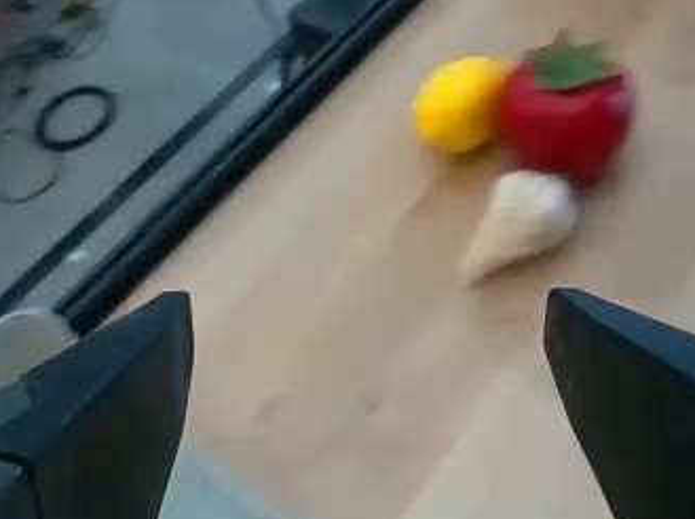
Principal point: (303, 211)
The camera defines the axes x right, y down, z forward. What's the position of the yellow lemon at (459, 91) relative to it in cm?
(8.6, -6.6, 37.9)
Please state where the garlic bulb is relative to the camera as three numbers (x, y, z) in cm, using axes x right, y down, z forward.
(10.8, 0.2, 32.3)
